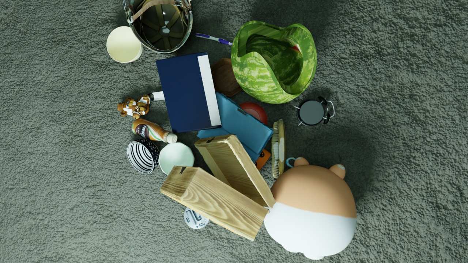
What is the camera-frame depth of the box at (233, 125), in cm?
104.9
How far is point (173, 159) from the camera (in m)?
1.092
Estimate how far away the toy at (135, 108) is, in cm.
113.5
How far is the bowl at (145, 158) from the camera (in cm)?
112.9
